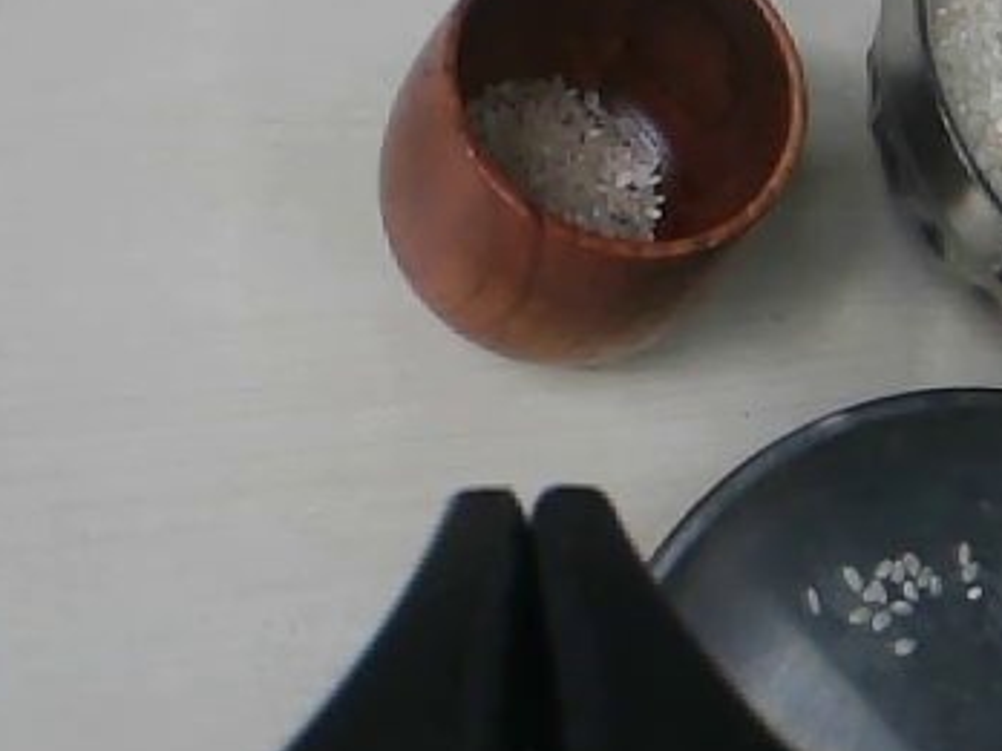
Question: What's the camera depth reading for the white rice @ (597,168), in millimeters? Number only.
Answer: 299

